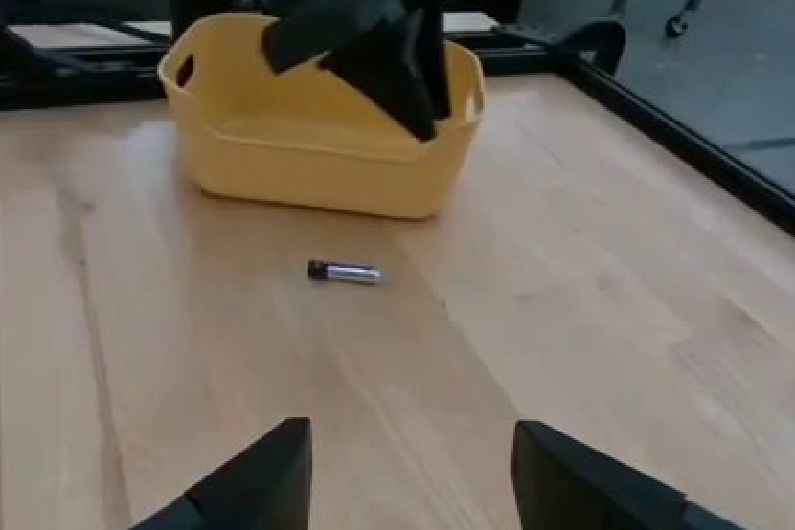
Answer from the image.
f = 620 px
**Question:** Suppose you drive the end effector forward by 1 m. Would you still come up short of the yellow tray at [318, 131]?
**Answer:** nope

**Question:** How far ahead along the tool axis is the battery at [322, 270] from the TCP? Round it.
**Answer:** approx. 26 cm

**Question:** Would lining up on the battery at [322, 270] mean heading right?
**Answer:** nope

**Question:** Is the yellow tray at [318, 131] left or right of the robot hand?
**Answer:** left

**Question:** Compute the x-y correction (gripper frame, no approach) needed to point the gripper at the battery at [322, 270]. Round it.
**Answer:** left 3 cm / down 4 cm

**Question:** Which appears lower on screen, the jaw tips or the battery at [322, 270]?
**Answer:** the jaw tips

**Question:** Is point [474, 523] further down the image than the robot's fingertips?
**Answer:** yep

